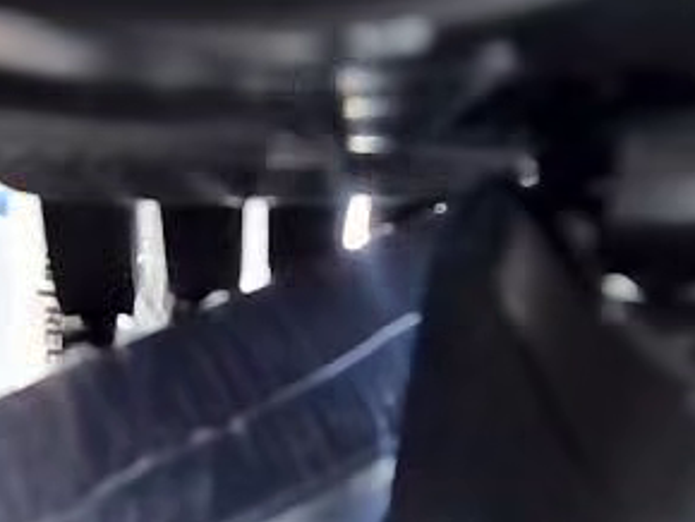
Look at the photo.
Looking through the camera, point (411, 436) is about 6.9 cm away.
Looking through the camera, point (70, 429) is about 8.2 cm away.
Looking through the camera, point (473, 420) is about 6.2 cm away.
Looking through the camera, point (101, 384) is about 8.6 cm away.
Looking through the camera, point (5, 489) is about 7.8 cm away.
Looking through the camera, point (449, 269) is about 6.6 cm away.
